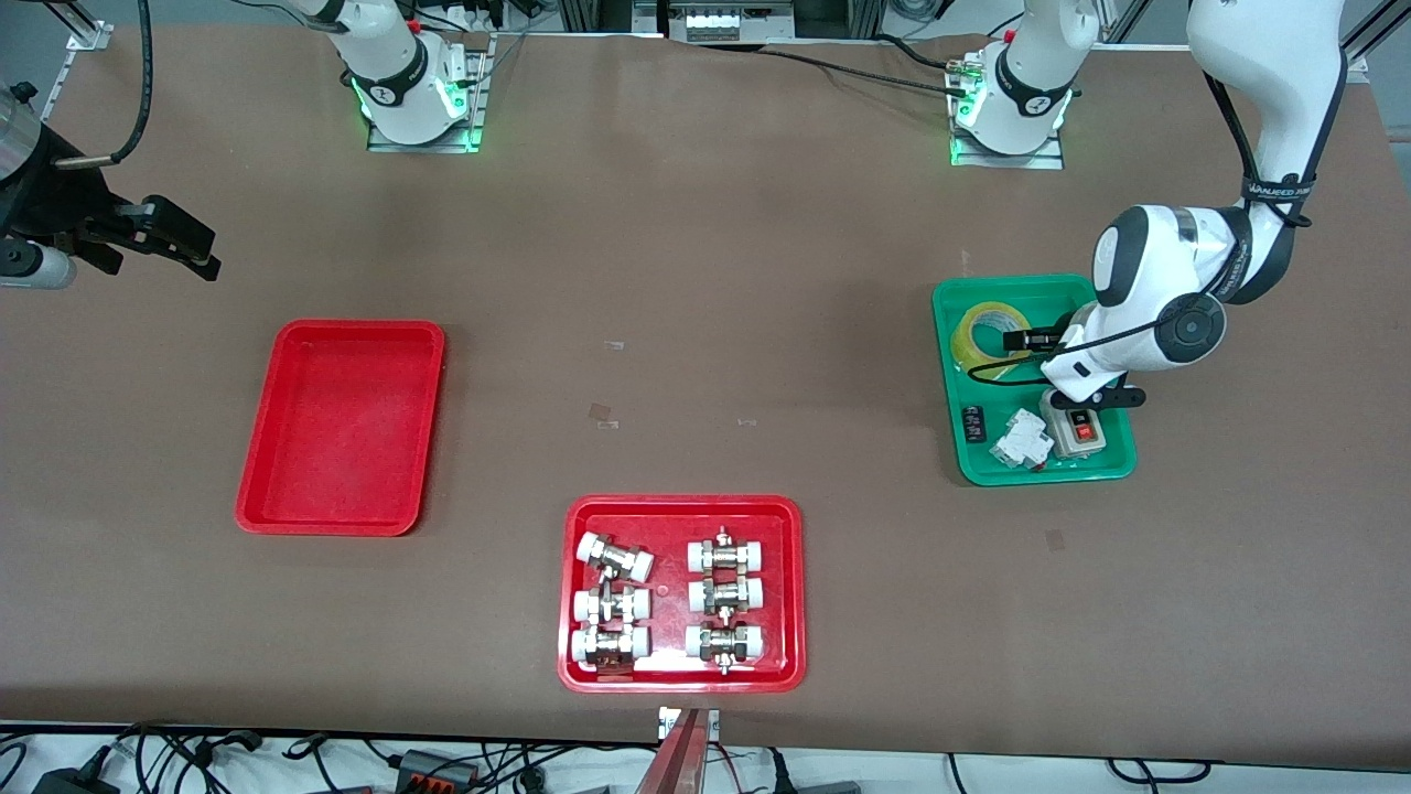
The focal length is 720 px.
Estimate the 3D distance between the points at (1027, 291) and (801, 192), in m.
0.406
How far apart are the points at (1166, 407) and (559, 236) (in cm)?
100.7
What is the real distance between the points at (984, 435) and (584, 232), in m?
0.721
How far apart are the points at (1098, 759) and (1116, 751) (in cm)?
2.6
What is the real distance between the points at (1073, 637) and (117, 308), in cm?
155.7
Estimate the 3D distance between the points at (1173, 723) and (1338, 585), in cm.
32.8
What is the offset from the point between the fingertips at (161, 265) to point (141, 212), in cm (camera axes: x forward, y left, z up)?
-9.8, -5.9, 2.4
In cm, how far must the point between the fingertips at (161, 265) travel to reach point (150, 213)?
12.0
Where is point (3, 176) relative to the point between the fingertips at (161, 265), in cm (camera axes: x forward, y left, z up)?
-18.2, -3.2, 2.6
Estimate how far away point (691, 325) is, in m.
1.157
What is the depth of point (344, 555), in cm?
104.0
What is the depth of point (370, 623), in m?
1.009
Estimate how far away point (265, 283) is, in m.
1.187
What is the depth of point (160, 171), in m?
1.257
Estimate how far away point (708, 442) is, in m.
1.096
